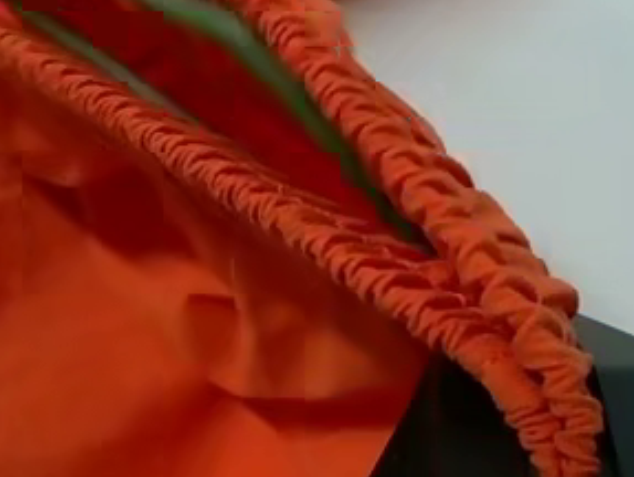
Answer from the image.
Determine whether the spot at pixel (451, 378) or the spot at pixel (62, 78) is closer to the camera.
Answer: The spot at pixel (451, 378).
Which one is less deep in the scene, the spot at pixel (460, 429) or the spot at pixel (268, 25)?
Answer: The spot at pixel (460, 429).
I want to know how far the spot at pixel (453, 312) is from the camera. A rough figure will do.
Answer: About 71 mm.
